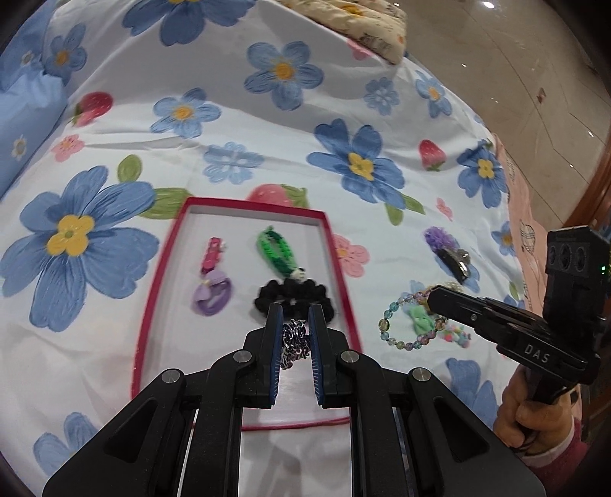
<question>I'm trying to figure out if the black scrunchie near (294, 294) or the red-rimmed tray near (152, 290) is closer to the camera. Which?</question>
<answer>red-rimmed tray</answer>
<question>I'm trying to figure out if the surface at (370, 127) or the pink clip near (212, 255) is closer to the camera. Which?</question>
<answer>pink clip near (212, 255)</answer>
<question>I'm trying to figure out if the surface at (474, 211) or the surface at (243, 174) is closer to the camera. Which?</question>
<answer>surface at (243, 174)</answer>
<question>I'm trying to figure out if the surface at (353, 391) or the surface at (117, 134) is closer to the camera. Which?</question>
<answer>surface at (353, 391)</answer>
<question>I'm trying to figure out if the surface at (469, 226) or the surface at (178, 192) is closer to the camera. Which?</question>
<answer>surface at (178, 192)</answer>
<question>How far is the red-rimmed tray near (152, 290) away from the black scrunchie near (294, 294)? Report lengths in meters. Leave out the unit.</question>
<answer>0.153</answer>
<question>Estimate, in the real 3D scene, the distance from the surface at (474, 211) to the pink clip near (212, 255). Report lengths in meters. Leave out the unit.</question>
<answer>0.795</answer>
